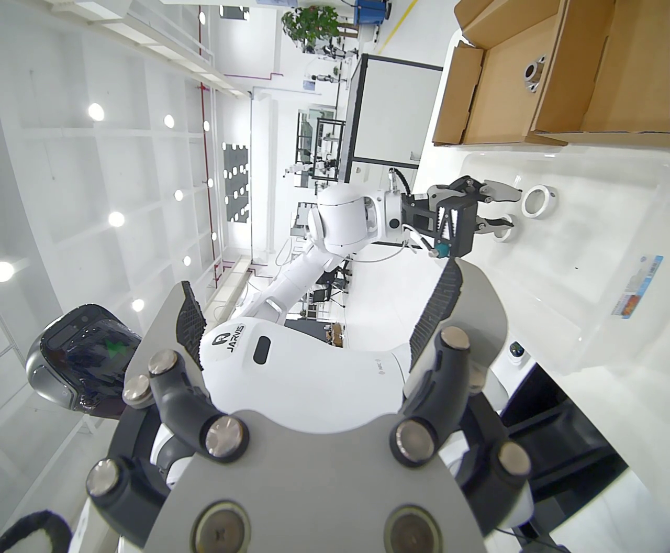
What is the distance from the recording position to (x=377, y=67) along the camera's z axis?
883 mm

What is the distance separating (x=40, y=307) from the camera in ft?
9.342

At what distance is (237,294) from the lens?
6693 mm

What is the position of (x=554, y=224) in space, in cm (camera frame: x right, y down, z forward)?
(33.4, -6.3, 33.3)

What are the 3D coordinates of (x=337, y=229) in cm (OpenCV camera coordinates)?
(2.5, -6.2, 39.2)

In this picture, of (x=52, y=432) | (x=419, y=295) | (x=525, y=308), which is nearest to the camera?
(x=525, y=308)

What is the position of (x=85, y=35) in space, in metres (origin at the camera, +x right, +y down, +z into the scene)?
(-3.080, -3.109, 2.983)

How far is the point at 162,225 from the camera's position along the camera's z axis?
4895 millimetres

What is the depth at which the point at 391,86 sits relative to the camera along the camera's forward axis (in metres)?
0.908

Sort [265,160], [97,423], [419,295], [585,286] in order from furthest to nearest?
1. [265,160]
2. [97,423]
3. [419,295]
4. [585,286]

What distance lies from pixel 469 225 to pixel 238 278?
22.683ft

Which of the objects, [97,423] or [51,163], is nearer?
[51,163]

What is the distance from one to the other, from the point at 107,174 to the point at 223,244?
3420 mm

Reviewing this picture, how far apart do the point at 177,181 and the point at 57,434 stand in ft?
15.104

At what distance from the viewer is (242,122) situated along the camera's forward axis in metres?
5.938

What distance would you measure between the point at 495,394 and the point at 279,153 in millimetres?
6539

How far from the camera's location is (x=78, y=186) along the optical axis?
326.7 cm

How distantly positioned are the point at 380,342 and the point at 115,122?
16.623ft

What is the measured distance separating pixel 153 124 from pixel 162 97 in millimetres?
619

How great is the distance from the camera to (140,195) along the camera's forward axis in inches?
169.49

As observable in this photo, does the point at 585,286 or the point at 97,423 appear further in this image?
the point at 97,423

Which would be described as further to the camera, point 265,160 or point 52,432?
point 265,160

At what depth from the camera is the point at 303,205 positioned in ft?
20.289
